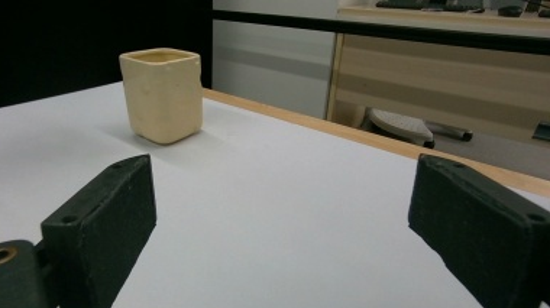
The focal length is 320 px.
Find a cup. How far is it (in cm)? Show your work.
Position in the image: (162, 93)
Opposite edges: (126, 99), (203, 92)
Size in the image = √((203 − 126)² + (99 − 92)²) = 77 px
Actual size ≈ 9.9 cm
Distance from the camera = focal length × actual size ÷ size in the image = 320 × 9.9 ÷ 77 = 41.1 cm
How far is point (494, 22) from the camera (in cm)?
107.4
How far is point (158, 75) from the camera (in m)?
0.368
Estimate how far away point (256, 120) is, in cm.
50.7
